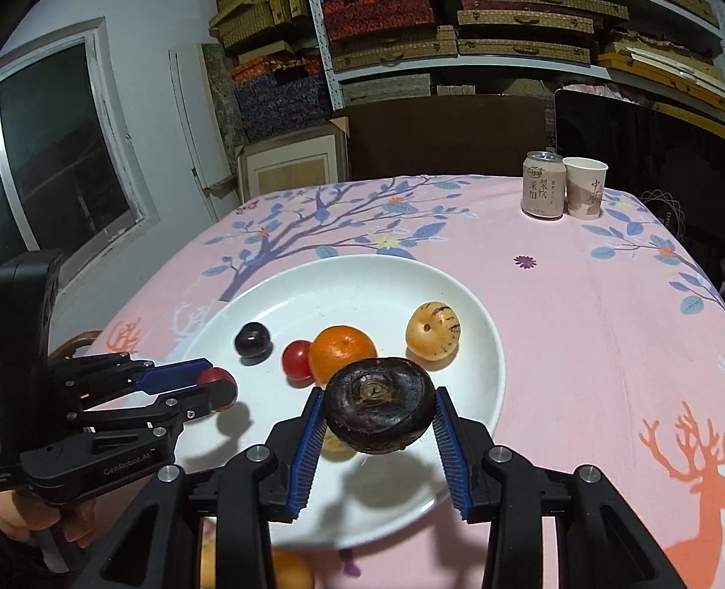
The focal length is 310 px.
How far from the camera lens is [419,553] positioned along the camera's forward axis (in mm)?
123

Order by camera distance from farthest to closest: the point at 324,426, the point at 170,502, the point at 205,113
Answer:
1. the point at 205,113
2. the point at 324,426
3. the point at 170,502

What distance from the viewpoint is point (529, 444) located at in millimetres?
158

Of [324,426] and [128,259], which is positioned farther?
[128,259]

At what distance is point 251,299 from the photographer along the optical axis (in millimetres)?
296

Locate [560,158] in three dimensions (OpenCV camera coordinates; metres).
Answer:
(0.275, -0.199, 0.343)

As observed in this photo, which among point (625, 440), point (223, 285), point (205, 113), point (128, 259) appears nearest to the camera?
point (625, 440)

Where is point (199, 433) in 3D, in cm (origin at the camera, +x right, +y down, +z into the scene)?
(-12.7, 10.4, 19.7)

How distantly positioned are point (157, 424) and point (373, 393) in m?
0.109

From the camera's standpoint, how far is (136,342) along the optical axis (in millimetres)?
327

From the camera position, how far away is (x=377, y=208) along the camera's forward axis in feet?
1.628

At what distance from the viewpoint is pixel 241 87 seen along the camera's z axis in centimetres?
134.9

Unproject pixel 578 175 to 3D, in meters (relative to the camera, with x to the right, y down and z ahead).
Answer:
(0.294, -0.173, 0.331)

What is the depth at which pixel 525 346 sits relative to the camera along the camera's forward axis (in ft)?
0.728

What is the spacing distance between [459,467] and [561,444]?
137 millimetres

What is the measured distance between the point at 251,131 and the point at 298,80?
41.2 centimetres

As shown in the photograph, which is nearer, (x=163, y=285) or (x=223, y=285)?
(x=223, y=285)

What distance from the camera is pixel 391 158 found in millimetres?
1241

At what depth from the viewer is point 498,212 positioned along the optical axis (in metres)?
0.416

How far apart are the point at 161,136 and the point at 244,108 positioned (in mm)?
517

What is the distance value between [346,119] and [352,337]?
128.1 cm

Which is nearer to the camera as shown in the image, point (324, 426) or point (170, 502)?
point (170, 502)

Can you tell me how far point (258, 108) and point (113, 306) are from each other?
1.220 meters
